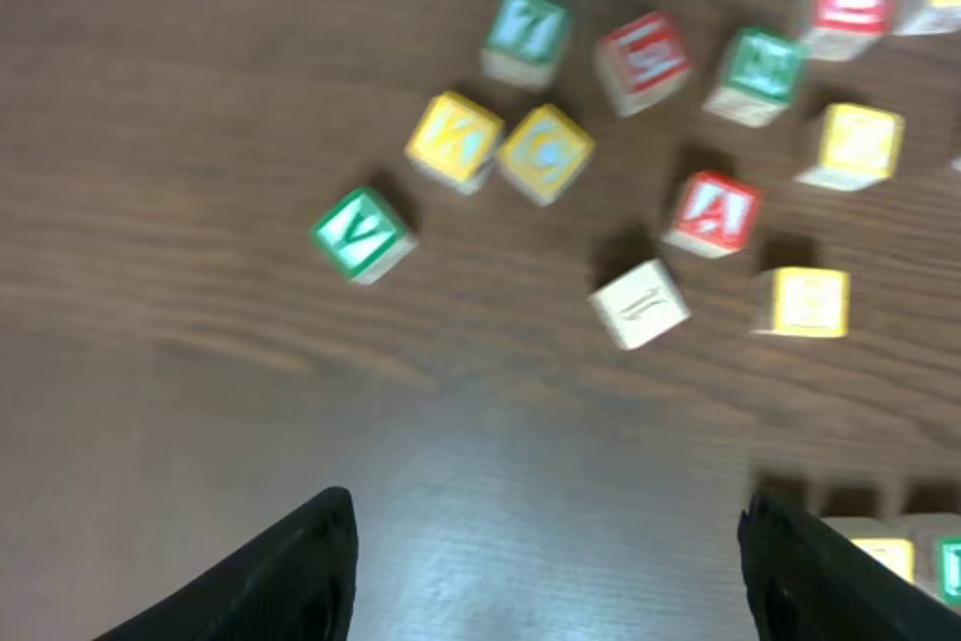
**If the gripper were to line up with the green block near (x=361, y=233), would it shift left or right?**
I'm going with left.

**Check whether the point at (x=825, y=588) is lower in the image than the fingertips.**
Yes.

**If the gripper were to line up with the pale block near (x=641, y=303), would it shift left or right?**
I'm going with right.

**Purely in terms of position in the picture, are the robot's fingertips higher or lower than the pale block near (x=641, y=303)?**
The robot's fingertips are lower in the picture.

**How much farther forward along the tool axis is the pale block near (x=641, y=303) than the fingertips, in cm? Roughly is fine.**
About 17 cm.

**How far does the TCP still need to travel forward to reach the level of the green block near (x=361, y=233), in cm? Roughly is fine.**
Roughly 18 cm.

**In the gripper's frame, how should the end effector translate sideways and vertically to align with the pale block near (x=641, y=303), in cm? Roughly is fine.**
Move 4 cm right and 4 cm down.

